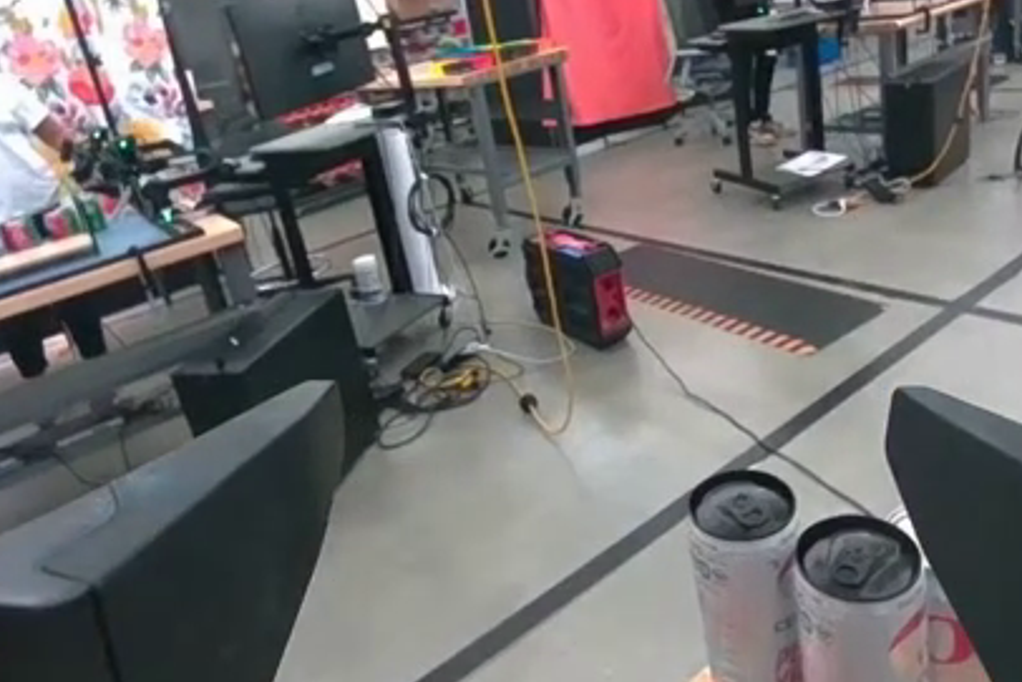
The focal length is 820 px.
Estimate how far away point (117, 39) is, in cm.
359.8
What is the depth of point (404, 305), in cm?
357.2
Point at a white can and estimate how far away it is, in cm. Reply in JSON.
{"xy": [857, 557], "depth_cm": 36.4}
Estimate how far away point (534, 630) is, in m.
1.92
